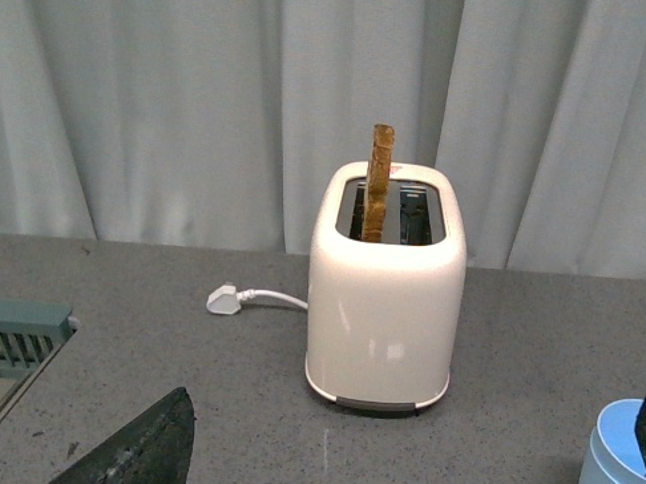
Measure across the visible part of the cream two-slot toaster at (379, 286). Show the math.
Real size ≈ 12.5 cm
Opposite edges: (309, 283), (461, 290)
Apparent size = √((461 - 309)² + (290 - 283)²) = 152 px
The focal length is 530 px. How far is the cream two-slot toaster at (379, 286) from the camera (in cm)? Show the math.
Distance from the camera = focal length × real size / apparent size = 530 × 12.5 / 152 = 43.6 cm
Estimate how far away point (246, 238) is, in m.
0.75
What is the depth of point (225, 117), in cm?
65.0
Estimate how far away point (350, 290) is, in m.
0.42
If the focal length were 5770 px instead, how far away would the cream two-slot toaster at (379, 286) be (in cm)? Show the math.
Distance from the camera = focal length × real size / apparent size = 5770 × 12.5 / 152 = 474.5 cm
